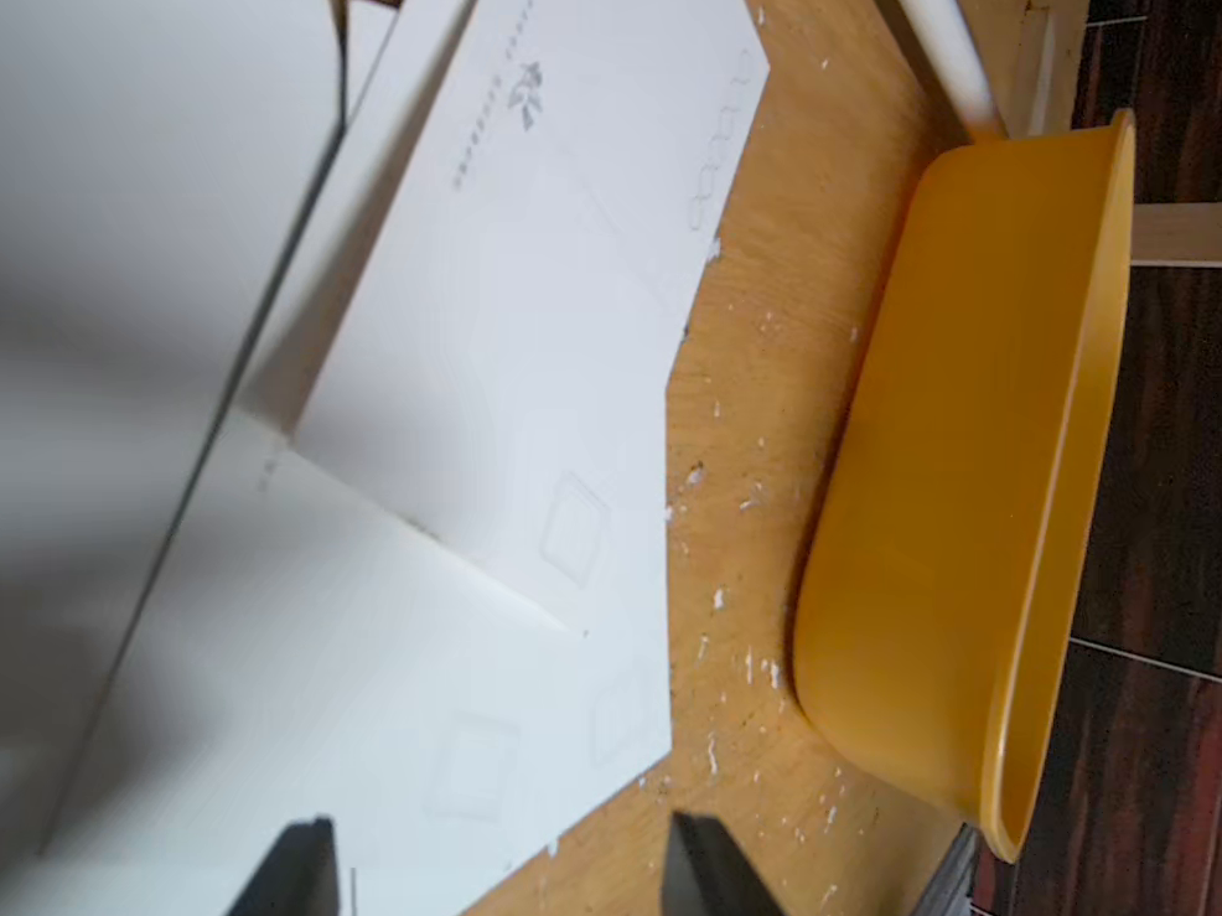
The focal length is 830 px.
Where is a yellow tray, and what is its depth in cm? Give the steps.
Location: (958, 508)
Edges: (900, 785), (1027, 140)
Size in pixels = √((1027 − 900)² + (785 − 140)²) = 657 px
Real size ≈ 21.3 cm
Distance = focal length × real size ÷ size in pixels = 830 × 21.3 ÷ 657 = 26.9 cm
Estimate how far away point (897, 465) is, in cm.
27.2
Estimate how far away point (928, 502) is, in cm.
26.0
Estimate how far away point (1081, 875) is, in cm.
62.6
